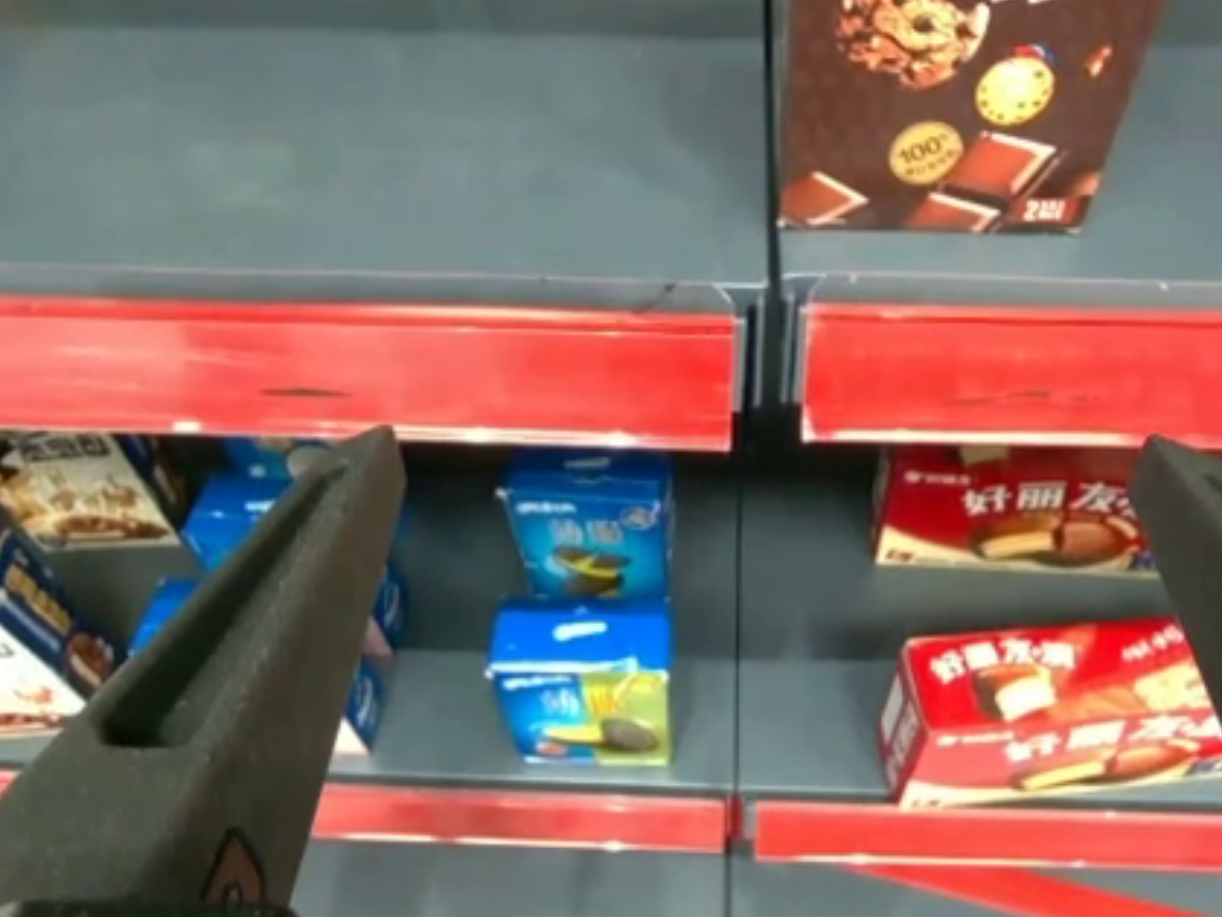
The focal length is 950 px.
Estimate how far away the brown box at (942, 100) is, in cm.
25.4
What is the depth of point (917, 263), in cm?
28.1
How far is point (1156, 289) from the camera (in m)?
0.28
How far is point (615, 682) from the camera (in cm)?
53.8
